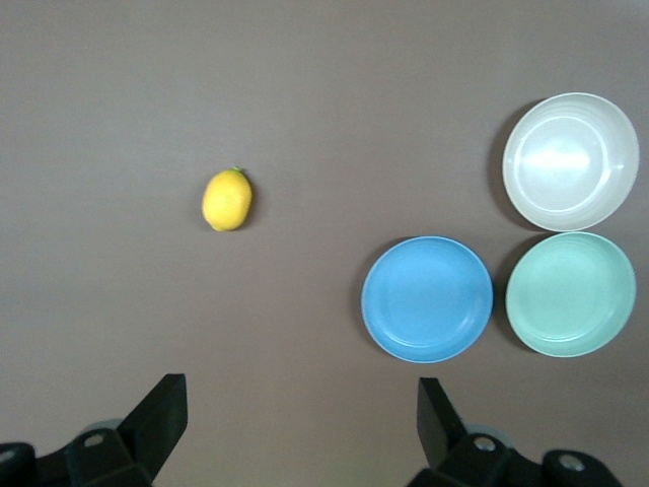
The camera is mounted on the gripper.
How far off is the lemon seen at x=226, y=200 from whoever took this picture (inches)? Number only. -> 21
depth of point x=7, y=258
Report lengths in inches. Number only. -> 23
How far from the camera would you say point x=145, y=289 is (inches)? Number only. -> 24
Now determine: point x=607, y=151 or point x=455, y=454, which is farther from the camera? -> point x=607, y=151
